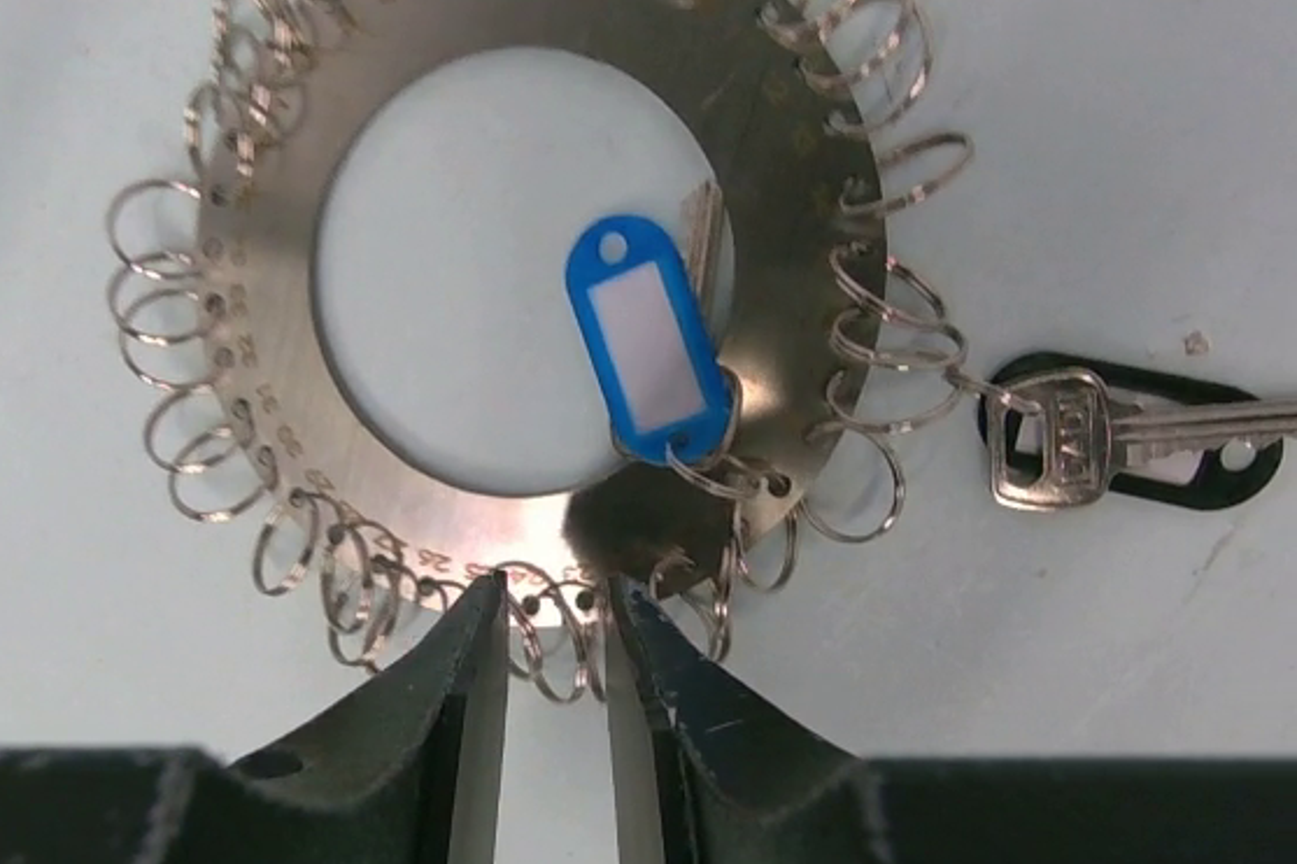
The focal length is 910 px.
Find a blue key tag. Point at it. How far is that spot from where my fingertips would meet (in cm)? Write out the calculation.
Where the fingertips would meet: pixel (554, 596), depth ≈ 14.9 cm
Blue key tag: pixel (648, 341), depth ≈ 16.9 cm
Forward = object depth − fingertip depth = 16.9 − 14.9 = 2.0 cm
Right of the fingertips ≈ 1.7 cm
Down from the fingertips ≈ -4.5 cm
Distance = √(forward² + right² + down²) = √(2.0² + 1.7² + (-4.5)²) = 5.2 cm
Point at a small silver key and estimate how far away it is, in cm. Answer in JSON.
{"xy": [1097, 438], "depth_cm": 15.6}
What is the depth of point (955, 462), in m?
0.166
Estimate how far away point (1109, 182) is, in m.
0.154
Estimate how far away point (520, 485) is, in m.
0.185
